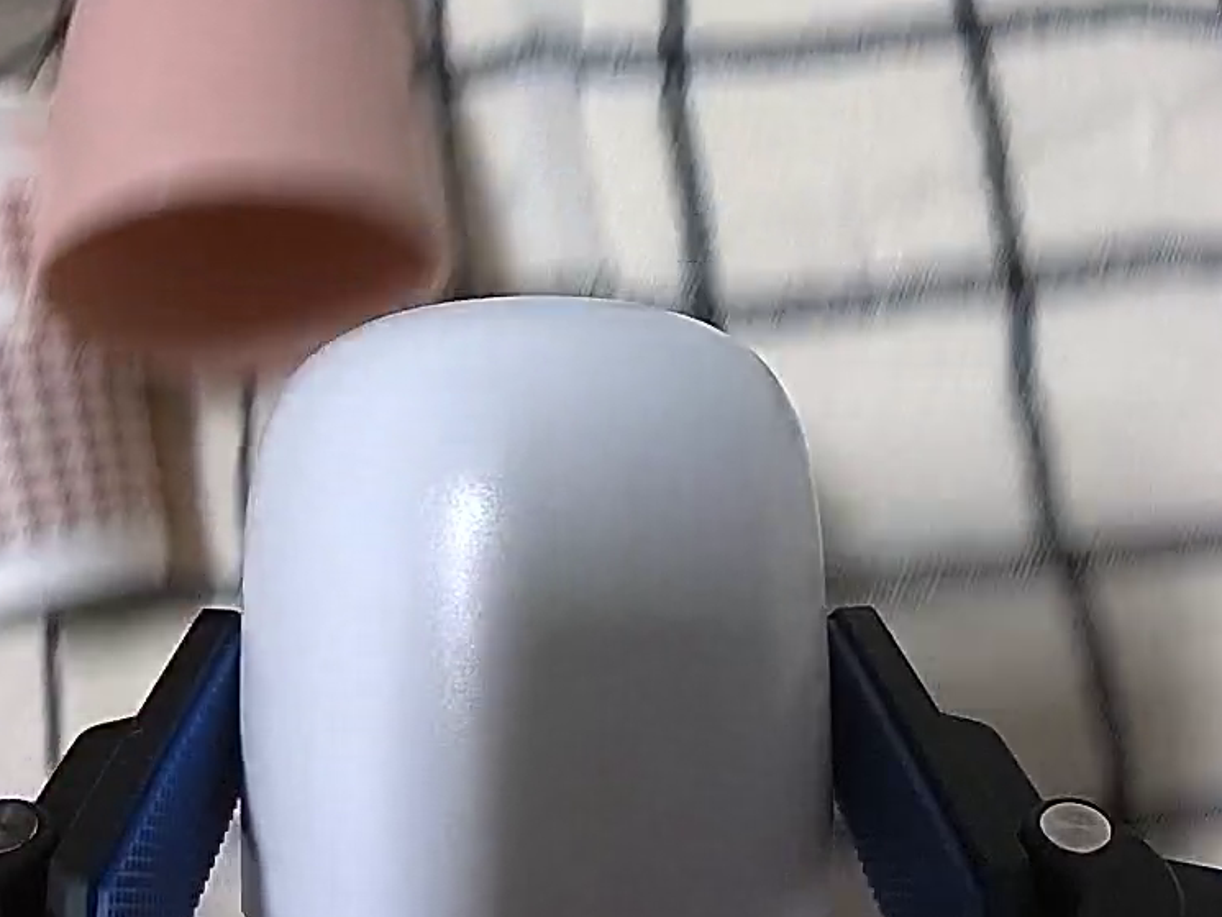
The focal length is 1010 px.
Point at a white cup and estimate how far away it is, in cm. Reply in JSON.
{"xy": [533, 663], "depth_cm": 8.1}
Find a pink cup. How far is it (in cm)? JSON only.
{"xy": [241, 191], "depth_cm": 14.2}
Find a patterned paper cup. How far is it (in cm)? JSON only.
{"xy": [23, 442], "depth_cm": 17.0}
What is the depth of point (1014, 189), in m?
0.17
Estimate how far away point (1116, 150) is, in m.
0.16
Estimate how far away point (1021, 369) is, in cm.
16.3
